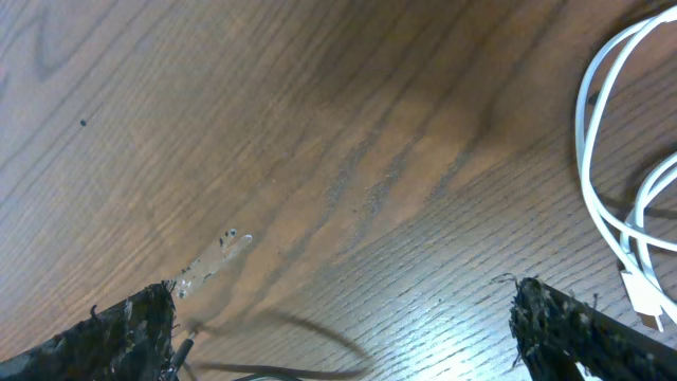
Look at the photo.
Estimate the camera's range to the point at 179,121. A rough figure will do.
0.23 m
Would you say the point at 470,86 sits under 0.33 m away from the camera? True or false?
true
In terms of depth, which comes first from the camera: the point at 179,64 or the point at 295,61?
the point at 295,61
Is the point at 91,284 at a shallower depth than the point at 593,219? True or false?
false
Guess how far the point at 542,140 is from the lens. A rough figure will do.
0.15 m
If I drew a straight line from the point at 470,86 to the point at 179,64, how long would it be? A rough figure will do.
0.18 m
